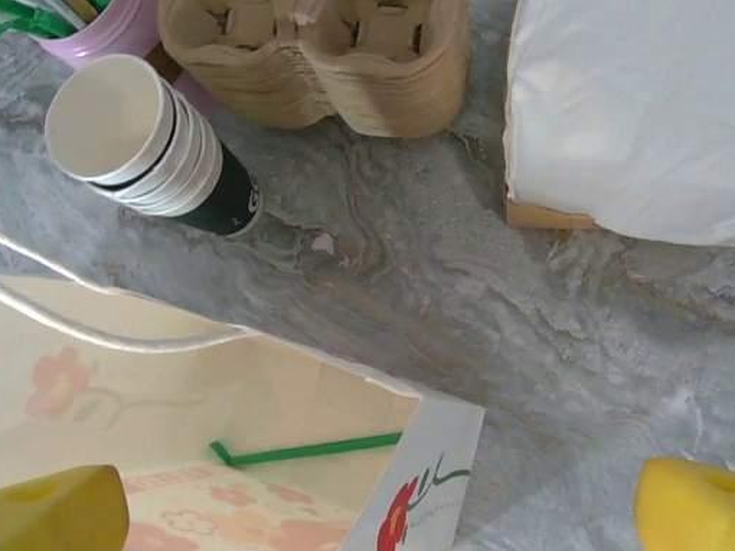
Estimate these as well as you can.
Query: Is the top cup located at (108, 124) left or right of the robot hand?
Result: Left.
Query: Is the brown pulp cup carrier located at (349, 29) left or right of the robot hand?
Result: Left.
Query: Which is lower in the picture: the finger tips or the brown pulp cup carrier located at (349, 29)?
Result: The finger tips.
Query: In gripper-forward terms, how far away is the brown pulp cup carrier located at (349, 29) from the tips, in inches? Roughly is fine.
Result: ~15 in.
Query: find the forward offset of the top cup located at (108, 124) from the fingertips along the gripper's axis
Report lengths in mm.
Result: ~310 mm.
